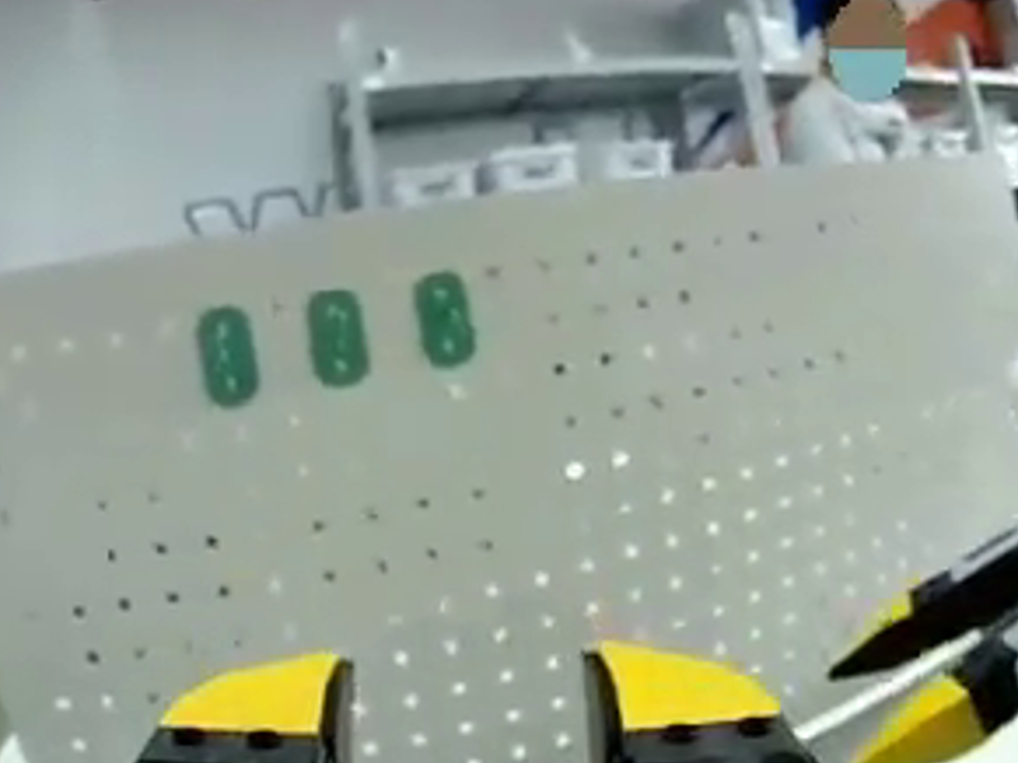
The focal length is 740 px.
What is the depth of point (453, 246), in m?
0.35
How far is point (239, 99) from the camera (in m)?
2.76
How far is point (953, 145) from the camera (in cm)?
296.0
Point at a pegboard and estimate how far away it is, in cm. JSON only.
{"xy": [515, 502], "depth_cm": 35.7}
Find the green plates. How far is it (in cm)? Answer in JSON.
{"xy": [337, 334], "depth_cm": 34.0}
